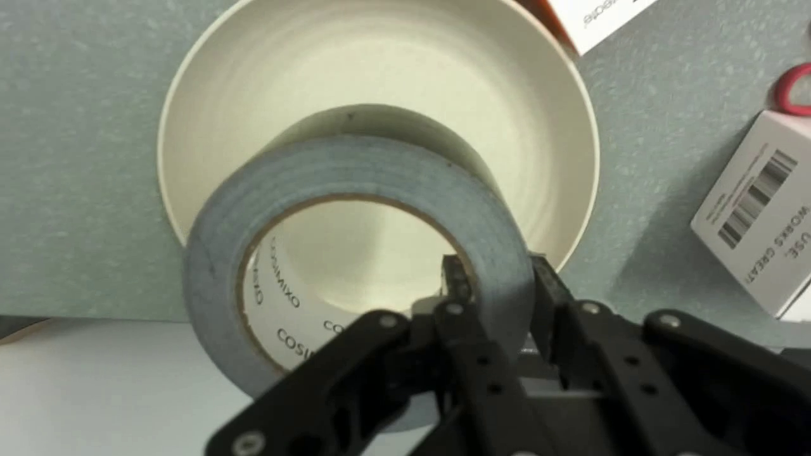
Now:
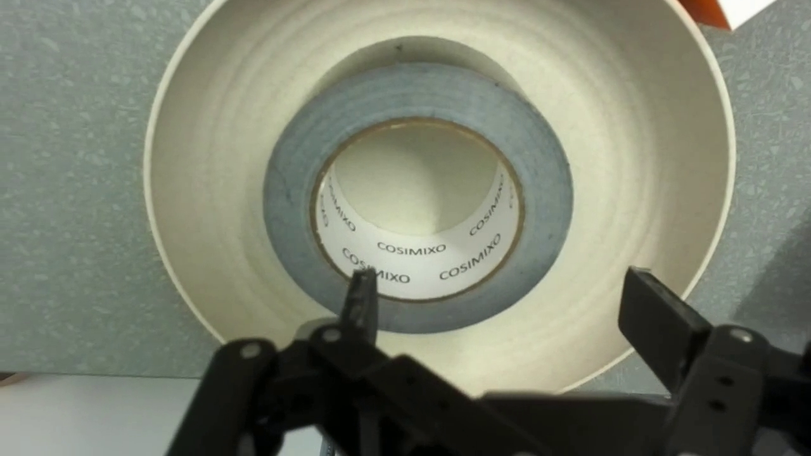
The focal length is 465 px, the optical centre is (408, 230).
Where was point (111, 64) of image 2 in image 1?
[126, 62]
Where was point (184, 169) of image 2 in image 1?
[185, 146]
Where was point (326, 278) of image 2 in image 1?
moved
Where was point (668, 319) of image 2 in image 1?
on the gripper
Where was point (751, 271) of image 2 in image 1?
[632, 235]
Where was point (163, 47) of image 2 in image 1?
[168, 50]
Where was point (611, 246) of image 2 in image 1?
[520, 213]
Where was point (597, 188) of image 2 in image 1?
[508, 167]
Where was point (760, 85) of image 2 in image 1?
[625, 91]
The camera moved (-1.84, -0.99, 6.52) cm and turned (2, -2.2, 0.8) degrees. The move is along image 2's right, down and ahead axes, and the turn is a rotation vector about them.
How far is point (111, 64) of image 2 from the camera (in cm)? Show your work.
In image 1: (126, 62)
Lens distortion: small
Without the rotation = (126, 62) rotated by (-2, 2.2, -0.8) degrees = (151, 87)
Shift in x = 151 - 111 = 40 px
Pixels from centre = 151 - 408 = -257 px
Depth = (focal length * move right - pixels from centre * move ahead) / shift = (465 * (-1.84) - (-257) * 6.52) / 40 = (-855.6 - (-1675.64)) / 40 = 820.04 / 40 = 20.5 cm
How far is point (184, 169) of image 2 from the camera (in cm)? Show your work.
In image 1: (185, 146)
Lens distortion: small
Without the rotation = (185, 146) rotated by (-2, 2.2, -0.8) degrees = (207, 167)
Shift in x = 207 - 184 = 23 px
Pixels from centre = 207 - 408 = -201 px
Depth = (focal length * move right - pixels from centre * move ahead) / shift = (465 * (-1.84) - (-201) * 6.52) / 23 = (-855.6 - (-1310.52)) / 23 = 454.92 / 23 = 19.8 cm
